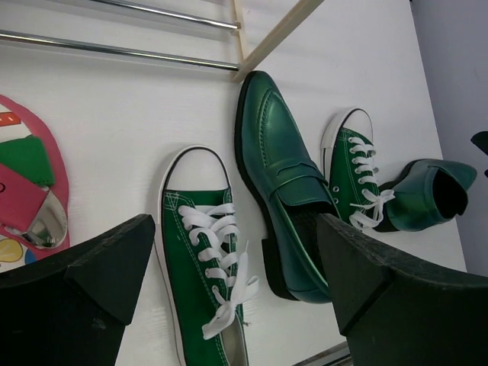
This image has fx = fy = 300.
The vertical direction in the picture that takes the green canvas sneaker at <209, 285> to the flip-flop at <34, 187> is up.
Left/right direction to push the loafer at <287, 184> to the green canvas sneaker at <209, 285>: left.
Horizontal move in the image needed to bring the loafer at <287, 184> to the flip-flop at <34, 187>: left.
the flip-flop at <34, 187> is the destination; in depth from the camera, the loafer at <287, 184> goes closer
